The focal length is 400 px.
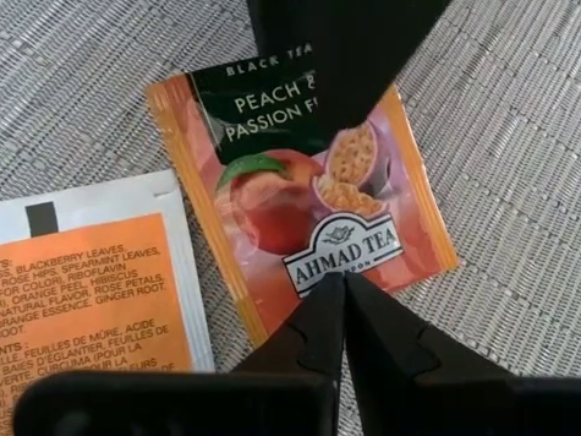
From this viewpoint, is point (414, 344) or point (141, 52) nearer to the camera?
point (414, 344)

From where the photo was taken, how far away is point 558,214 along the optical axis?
0.115 metres

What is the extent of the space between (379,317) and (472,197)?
54 millimetres

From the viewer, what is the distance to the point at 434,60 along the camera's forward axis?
0.116m

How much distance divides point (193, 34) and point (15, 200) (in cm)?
6.0

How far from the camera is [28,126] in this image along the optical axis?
9.4cm

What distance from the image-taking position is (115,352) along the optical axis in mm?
93

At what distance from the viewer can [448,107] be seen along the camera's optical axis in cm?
11.4

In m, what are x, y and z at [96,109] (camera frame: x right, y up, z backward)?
(-0.048, 0.027, -0.097)

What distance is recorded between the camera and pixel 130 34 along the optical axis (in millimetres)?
101

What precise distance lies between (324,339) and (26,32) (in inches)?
4.01

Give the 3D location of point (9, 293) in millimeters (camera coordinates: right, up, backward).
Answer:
(-65, -17, -91)

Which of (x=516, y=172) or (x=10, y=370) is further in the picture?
(x=516, y=172)

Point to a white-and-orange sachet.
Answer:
(58, 304)

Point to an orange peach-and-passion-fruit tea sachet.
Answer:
[266,205]

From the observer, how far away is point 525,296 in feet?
0.356

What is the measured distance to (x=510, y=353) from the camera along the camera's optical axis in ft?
0.347

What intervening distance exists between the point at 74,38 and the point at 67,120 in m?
0.021

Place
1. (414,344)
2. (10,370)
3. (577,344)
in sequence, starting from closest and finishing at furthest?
1. (414,344)
2. (10,370)
3. (577,344)
